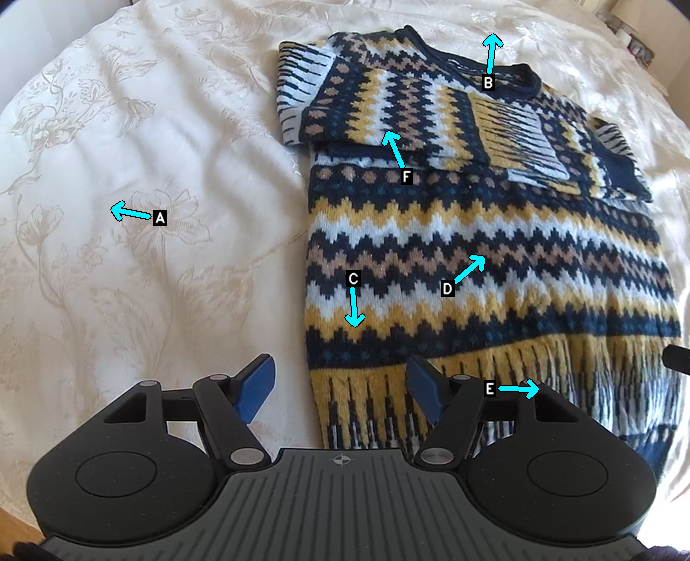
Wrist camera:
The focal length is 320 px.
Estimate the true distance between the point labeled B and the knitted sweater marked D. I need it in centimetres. 39.8
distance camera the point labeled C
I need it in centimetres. 17.5
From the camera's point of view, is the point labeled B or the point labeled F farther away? point labeled B
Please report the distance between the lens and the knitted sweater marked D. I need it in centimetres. 19.4
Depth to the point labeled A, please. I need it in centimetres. 18.0
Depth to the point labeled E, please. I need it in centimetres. 8.2
